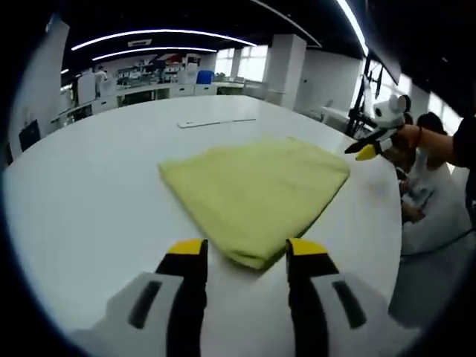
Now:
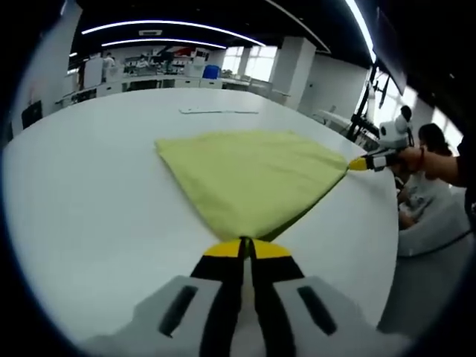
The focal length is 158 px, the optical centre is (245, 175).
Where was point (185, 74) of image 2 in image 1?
[179, 81]
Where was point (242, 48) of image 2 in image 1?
[232, 50]
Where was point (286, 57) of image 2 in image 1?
[278, 55]
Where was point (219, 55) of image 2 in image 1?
[211, 59]
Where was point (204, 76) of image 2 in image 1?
[197, 81]
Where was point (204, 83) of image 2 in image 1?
[198, 89]
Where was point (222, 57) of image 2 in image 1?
[213, 61]
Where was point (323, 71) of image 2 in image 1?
[316, 66]
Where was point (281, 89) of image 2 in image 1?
[276, 88]
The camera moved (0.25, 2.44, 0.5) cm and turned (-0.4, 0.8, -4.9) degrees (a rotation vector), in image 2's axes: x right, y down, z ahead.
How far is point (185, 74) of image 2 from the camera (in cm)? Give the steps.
Match in image 1: (179, 81)
Lens distortion: too large to triangulate
Depth ≈ 207.6 cm
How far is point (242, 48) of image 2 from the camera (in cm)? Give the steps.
Match in image 1: (232, 50)
Lens distortion: too large to triangulate
Depth ≈ 520.4 cm
